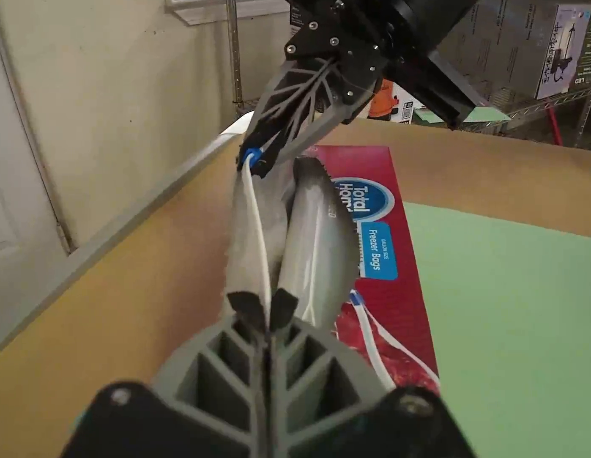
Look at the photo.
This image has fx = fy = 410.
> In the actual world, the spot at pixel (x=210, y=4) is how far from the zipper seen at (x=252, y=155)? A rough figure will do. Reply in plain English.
Best guess: 38 in.
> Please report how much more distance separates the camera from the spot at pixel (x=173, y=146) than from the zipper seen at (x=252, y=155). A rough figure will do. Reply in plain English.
Close to 37 in.
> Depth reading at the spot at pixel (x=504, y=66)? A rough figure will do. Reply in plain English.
48 in or so.
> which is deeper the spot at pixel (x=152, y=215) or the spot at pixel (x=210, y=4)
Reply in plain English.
The spot at pixel (x=210, y=4), it's more distant.
